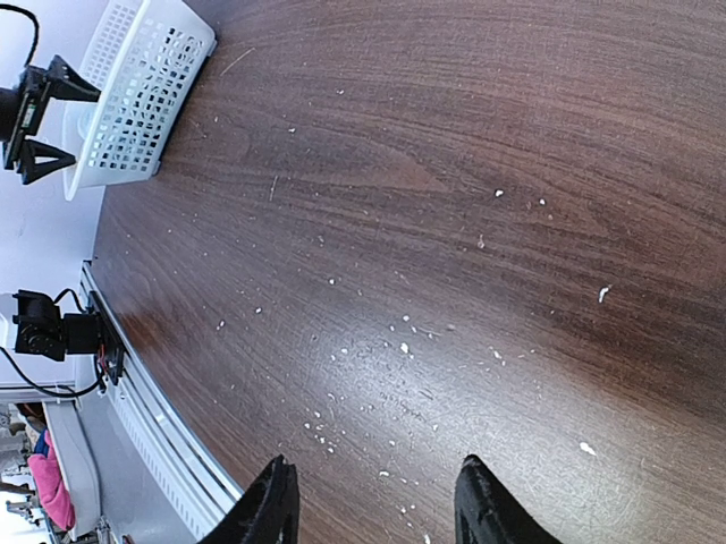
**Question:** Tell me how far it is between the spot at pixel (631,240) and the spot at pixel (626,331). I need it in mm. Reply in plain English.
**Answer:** My estimate is 38 millimetres.

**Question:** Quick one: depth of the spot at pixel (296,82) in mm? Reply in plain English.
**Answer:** About 265 millimetres from the camera.

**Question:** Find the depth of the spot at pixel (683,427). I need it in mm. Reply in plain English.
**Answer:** 113 millimetres.

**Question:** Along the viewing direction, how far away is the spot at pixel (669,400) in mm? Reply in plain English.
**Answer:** Close to 119 millimetres.

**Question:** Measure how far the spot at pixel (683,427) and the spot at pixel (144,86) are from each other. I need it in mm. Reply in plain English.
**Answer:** Best guess: 490 millimetres.

